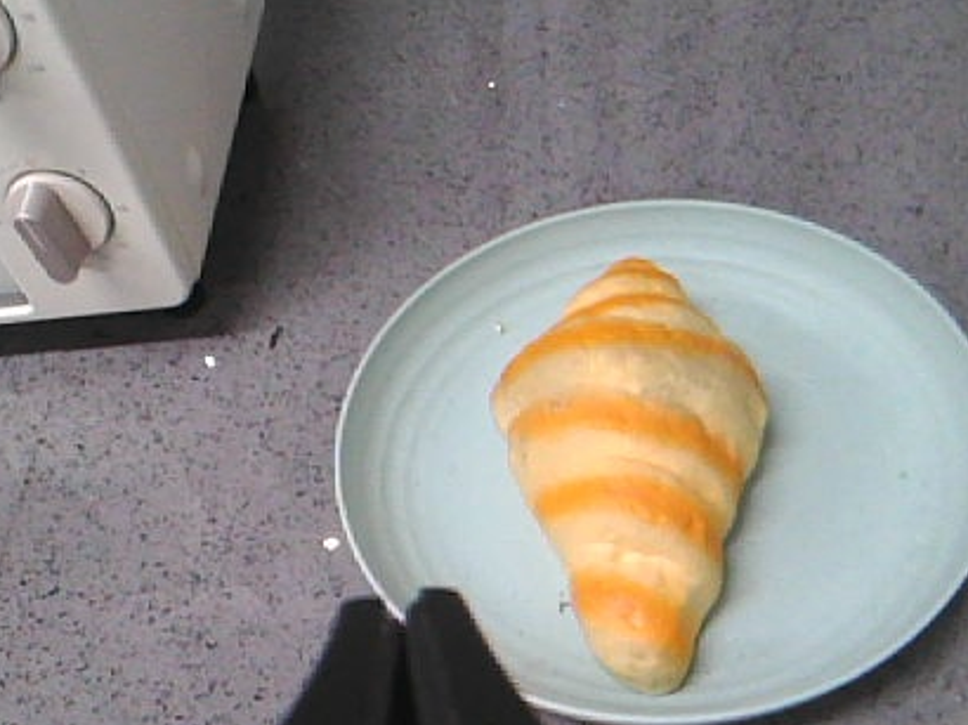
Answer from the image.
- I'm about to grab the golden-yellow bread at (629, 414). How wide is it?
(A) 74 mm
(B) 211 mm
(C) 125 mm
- A
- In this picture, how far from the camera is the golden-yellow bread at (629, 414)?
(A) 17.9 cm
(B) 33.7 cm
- B
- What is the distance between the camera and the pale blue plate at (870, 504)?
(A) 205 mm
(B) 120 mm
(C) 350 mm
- C
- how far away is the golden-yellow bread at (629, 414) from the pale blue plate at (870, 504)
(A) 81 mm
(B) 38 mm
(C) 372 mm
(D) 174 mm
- A
